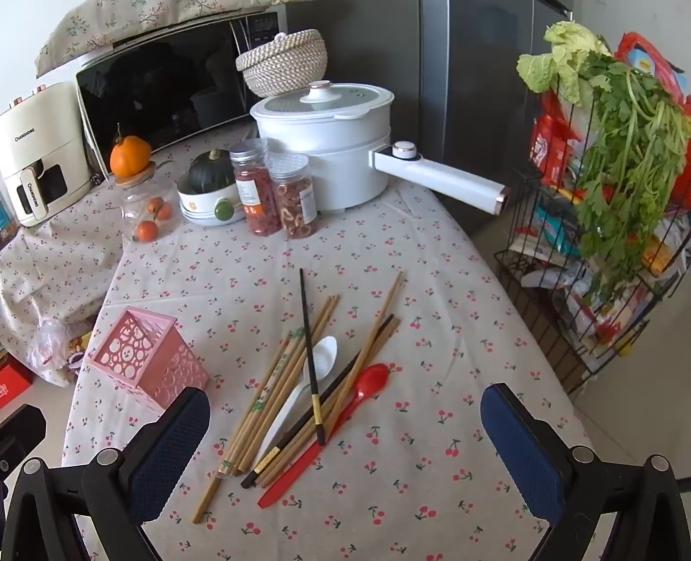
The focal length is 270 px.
[INFO] the surface at 353,502 camera depth: 9.1 in.
[INFO] the surface at 163,494 depth estimate: 2.5 in.
[INFO] camera-to-surface at 400,457 distance: 10.2 in.
[INFO] real distance the surface at 400,457 to the surface at 353,502: 2.4 in.
[INFO] Euclidean distance the surface at 163,494 to the surface at 530,460: 4.0 in.
[INFO] Euclidean distance the surface at 145,71 to the surface at 399,23: 21.2 in.
